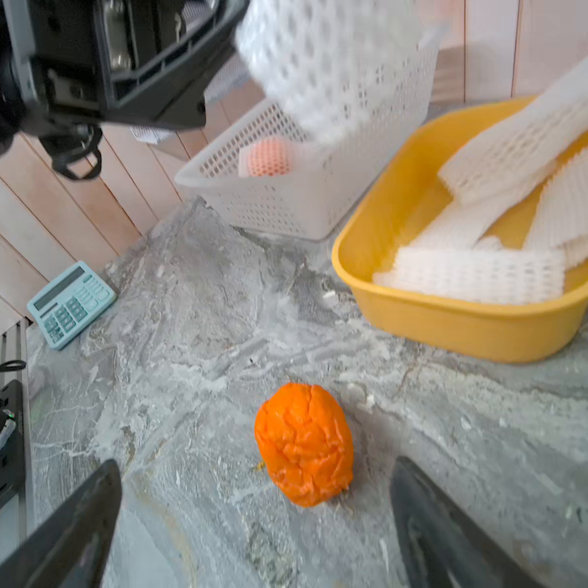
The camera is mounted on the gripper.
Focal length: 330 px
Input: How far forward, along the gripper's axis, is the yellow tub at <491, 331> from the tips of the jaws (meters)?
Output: About 0.102 m along the axis.
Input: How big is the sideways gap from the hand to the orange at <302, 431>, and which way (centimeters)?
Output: Close to 2.3 cm to the right.
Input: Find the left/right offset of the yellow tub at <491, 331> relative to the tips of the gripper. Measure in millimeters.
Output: For the yellow tub at <491, 331>: 137 mm to the right.
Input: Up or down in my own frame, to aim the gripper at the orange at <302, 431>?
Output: In the end effector's frame, the vertical direction toward the orange at <302, 431> is down.
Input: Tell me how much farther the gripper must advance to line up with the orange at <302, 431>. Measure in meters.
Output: 0.071 m.
